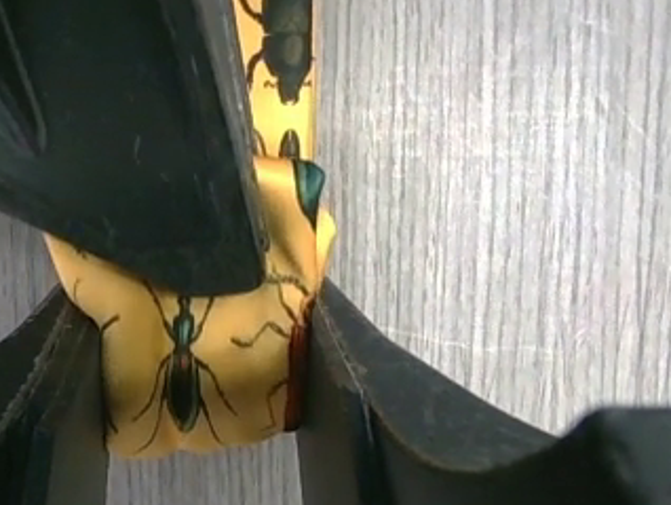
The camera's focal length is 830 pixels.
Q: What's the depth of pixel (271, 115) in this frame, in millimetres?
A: 118
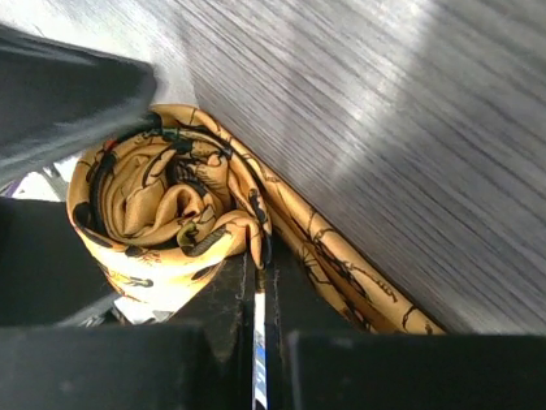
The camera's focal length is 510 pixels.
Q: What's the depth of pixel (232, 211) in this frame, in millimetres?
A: 133
